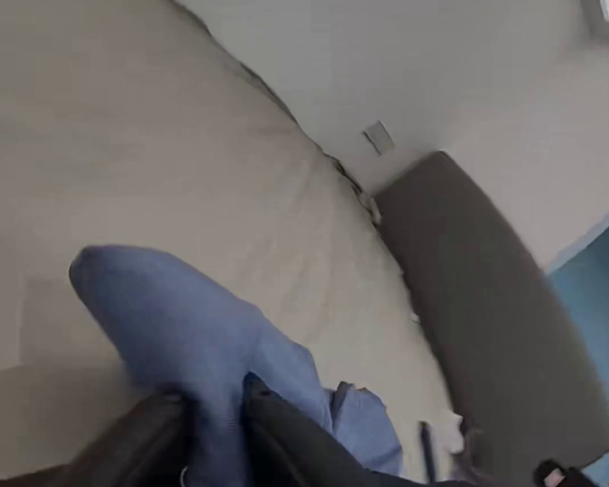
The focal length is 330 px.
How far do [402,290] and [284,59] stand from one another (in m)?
1.011

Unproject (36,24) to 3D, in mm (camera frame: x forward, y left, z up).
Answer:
(253, 323, 293)

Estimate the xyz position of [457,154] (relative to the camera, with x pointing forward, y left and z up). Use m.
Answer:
(1.670, -0.863, 0.467)

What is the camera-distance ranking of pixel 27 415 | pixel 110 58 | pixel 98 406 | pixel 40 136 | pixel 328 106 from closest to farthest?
pixel 27 415 < pixel 98 406 < pixel 40 136 < pixel 110 58 < pixel 328 106

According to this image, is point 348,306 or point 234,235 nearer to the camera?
point 234,235

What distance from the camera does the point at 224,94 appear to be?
2.392 feet

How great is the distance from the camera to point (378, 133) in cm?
152.9

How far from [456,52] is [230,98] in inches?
46.62

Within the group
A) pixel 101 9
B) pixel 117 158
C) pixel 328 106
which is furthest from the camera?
pixel 328 106

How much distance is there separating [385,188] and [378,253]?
0.676 m

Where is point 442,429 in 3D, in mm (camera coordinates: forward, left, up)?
(775, -410, -499)

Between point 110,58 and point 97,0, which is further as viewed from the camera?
point 97,0

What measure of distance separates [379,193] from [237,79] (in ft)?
3.366

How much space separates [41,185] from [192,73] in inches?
21.61

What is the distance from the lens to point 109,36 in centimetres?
40.0

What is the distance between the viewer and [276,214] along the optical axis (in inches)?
21.88

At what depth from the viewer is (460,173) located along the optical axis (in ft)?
4.714

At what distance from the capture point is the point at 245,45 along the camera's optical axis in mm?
1142

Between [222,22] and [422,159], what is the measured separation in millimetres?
1173

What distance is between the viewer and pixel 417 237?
1427mm

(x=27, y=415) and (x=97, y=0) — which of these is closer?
(x=27, y=415)

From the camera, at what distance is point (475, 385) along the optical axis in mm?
930

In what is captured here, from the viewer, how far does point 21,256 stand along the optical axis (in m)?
0.151
